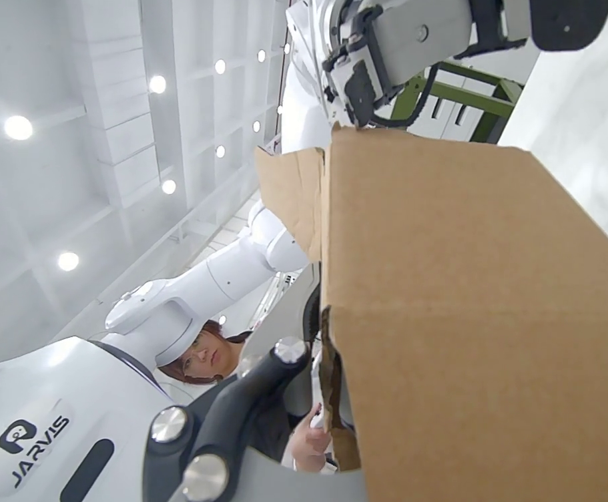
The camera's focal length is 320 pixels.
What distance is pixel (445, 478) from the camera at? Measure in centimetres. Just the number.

5.0

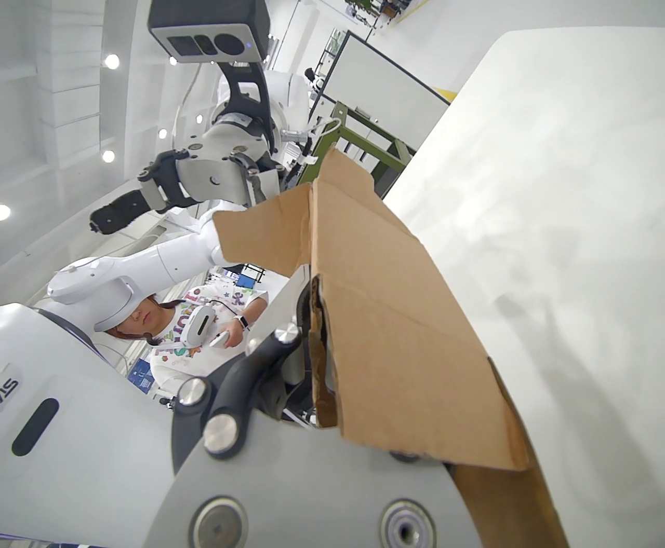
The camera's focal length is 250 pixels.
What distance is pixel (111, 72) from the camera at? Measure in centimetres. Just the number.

335.5

